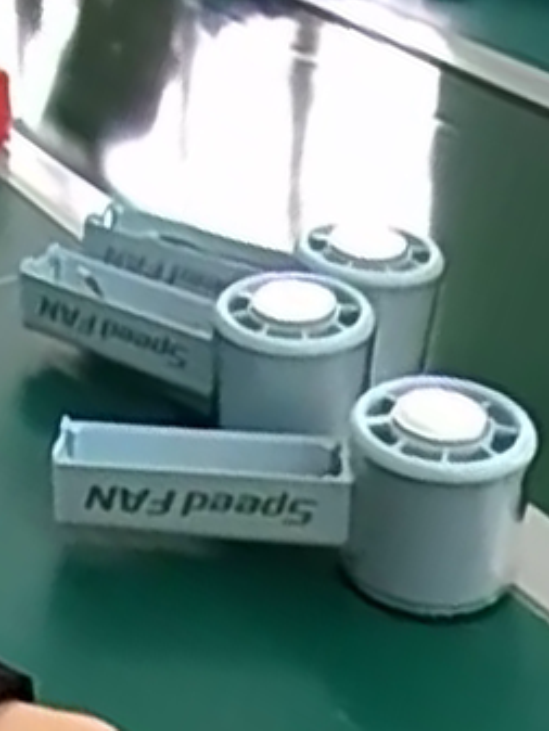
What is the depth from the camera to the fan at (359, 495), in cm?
50.0
